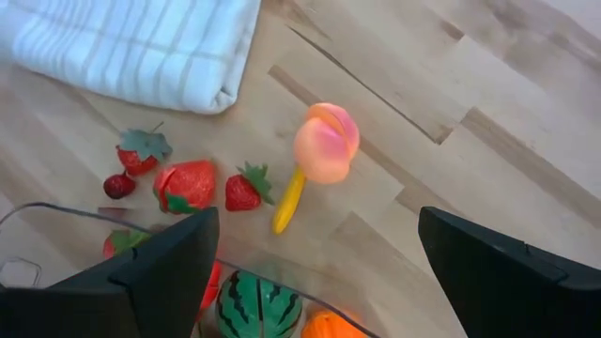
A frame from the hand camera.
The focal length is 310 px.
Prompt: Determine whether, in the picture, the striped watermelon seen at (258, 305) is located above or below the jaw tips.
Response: The striped watermelon seen at (258, 305) appears below the jaw tips in the picture.

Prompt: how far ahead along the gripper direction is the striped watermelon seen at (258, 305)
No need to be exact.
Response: It's 6 centimetres.

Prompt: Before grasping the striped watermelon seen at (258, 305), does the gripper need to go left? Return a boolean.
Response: true

